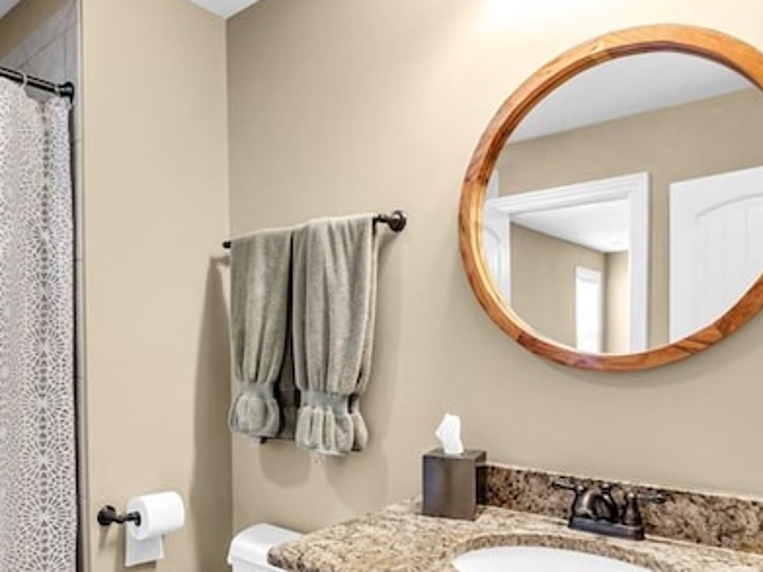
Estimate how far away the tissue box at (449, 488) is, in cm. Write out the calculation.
Edge pixels: (467, 449), (467, 520)
Actual size ≈ 15.9 cm
Apparent size = 520 - 449 = 71 px
Focal length ≈ 620 px
Depth = focal length · actual size / apparent size = 620 · 15.9 / 71 = 138.8 cm
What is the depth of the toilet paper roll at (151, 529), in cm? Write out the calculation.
Edge pixels: (154, 493), (154, 563)
Actual size ≈ 20.5 cm
Apparent size = 563 - 493 = 70 px
Depth = focal length · actual size / apparent size = 620 · 20.5 / 70 = 181.6 cm
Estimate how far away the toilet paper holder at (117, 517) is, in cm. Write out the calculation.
Edge pixels: (96, 515), (141, 515)
Actual size ≈ 13.0 cm
Apparent size = 141 - 96 = 45 px
Depth = focal length · actual size / apparent size = 620 · 13.0 / 45 = 179.1 cm
